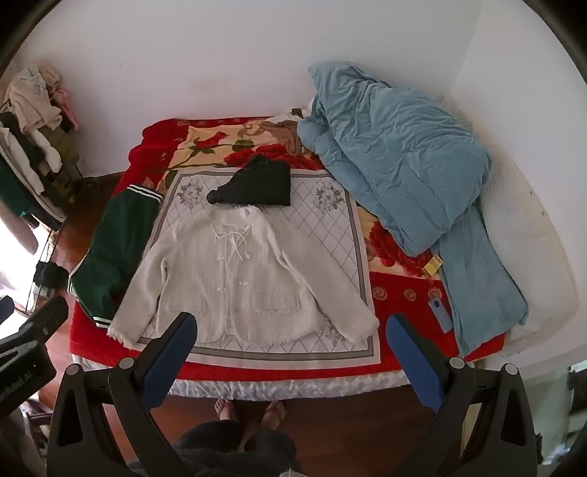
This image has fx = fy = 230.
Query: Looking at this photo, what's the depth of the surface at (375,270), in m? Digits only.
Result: 0.767
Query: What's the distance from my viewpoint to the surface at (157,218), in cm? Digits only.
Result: 77.2
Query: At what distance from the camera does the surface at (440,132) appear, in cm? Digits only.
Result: 62.1
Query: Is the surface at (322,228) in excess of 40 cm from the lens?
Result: yes
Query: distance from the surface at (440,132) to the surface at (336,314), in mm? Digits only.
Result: 753
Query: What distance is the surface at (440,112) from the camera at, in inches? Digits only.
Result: 24.7
